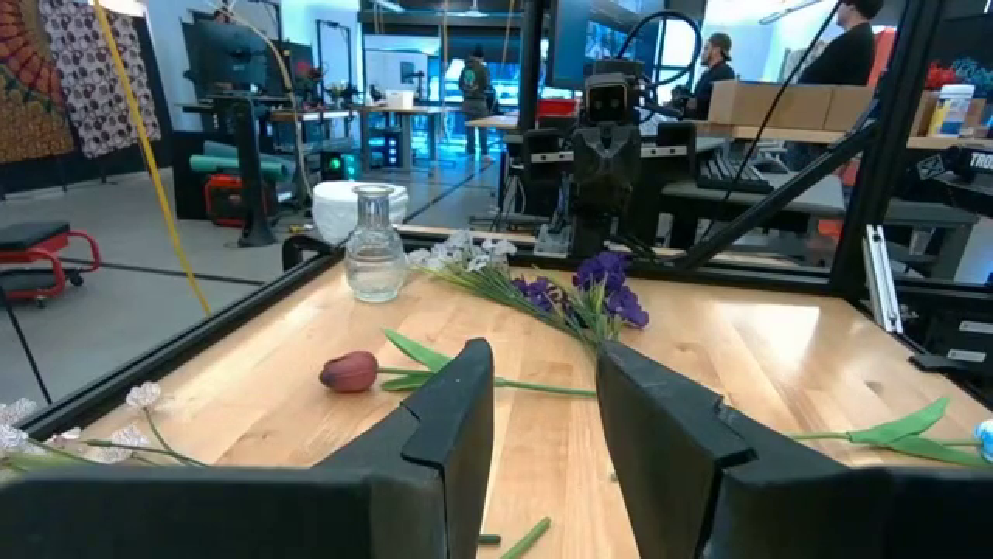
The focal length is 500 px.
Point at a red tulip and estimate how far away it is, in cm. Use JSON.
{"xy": [349, 373], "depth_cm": 41.0}
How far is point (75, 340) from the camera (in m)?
2.379
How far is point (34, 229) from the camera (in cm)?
294.8
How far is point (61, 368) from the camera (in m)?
2.156
